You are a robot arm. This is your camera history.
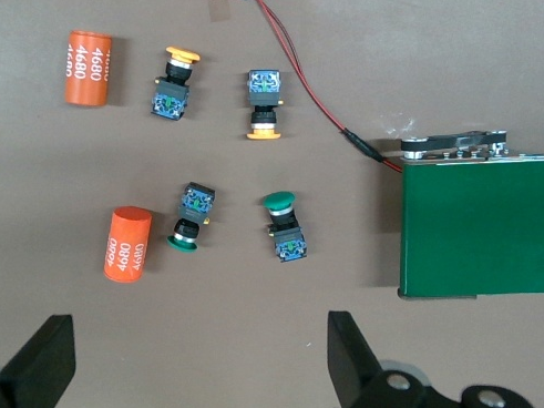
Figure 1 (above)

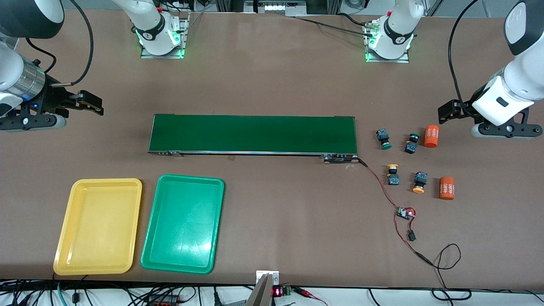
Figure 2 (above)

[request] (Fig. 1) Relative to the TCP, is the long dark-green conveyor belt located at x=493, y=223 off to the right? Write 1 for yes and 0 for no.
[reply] 1
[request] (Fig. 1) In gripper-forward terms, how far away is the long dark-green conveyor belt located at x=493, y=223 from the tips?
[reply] The long dark-green conveyor belt located at x=493, y=223 is 0.284 meters ahead.
